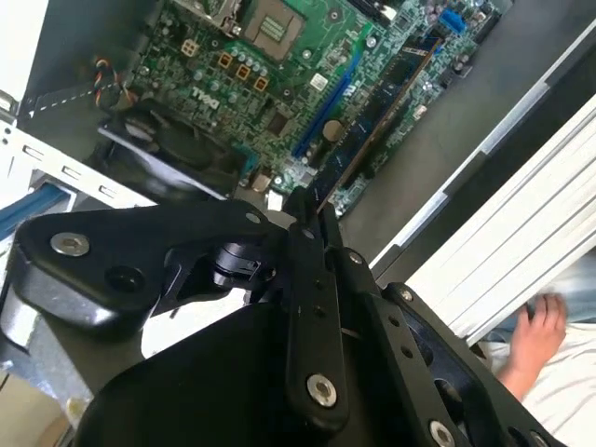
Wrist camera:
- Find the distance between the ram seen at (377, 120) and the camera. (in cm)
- 14.4 cm
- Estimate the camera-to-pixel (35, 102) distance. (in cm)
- 22.2 cm
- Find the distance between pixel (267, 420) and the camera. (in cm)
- 6.3 cm
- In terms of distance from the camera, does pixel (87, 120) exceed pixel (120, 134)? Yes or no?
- yes
